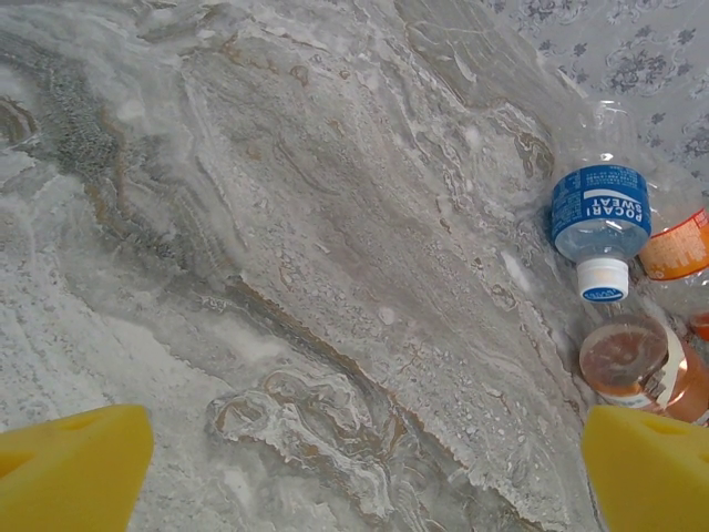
<question>What about the orange-label bottle at (676,254), within 200 mm of the jaw tips? Answer yes or no.</question>
<answer>no</answer>
<question>How far is the blue label at (604,191) from where the fingertips are? Answer in a sentence.</question>
<answer>Measured from the fingertips, the blue label at (604,191) is 276 mm away.</answer>
<question>how much further forward from the fingertips to the blue-labelled bottle at (602,216)
Answer in a sentence.</question>
<answer>Only counting the approach direction, the blue-labelled bottle at (602,216) is forward of the fingertip plane by 209 mm.</answer>
<question>The blue-labelled bottle at (602,216), left or right of the fingertips, and how much? Answer in a sentence.</question>
<answer>The lateral offset of the blue-labelled bottle at (602,216) from the gripper fingertips is 159 mm right.</answer>
